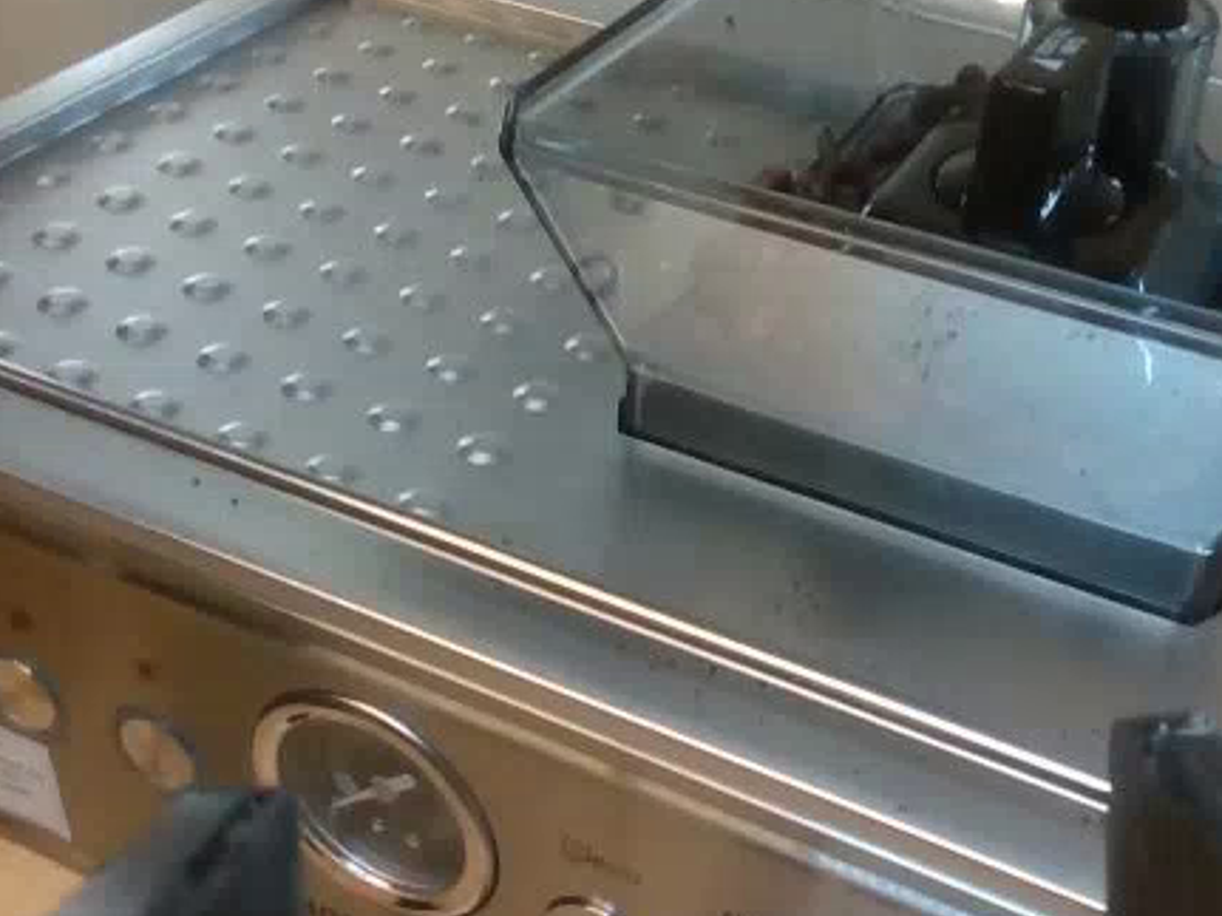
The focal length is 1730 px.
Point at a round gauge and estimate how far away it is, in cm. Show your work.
Position in the image: (395, 818)
Endpoints: (279, 706), (477, 904)
Size in pixels = √((477 − 279)² + (904 − 706)²) = 280 px
Real size ≈ 4.5 cm
Distance from the camera = focal length × real size / size in pixels = 1730 × 4.5 / 280 = 27.8 cm
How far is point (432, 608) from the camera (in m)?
0.253
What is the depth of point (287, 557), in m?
0.261
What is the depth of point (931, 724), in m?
0.236
